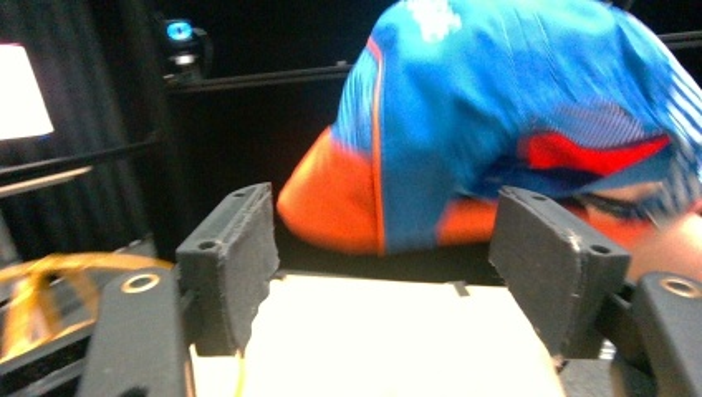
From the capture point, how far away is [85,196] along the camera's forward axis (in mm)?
2083

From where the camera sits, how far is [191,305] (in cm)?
6.9

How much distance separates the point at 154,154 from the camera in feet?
4.697

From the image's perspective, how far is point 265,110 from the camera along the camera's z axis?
54.73 inches

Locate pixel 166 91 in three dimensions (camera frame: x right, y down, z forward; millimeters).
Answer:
(-710, -412, 1373)

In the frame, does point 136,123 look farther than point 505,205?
Yes

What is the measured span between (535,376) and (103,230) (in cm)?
248.7

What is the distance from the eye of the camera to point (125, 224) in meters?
2.319

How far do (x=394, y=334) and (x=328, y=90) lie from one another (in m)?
1.029

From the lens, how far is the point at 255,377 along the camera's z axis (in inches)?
16.81

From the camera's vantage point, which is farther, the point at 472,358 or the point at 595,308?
the point at 472,358

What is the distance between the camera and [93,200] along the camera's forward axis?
6.968 feet

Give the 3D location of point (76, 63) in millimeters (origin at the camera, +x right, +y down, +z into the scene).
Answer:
(-1182, -584, 1536)

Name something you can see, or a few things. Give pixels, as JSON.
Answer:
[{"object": "cap", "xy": [515, 124]}]

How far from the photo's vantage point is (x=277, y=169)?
145.8cm

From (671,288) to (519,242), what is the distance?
32mm

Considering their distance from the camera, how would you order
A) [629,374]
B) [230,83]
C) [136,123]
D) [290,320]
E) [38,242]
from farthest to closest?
[38,242], [136,123], [230,83], [290,320], [629,374]

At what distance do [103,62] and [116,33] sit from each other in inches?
4.57
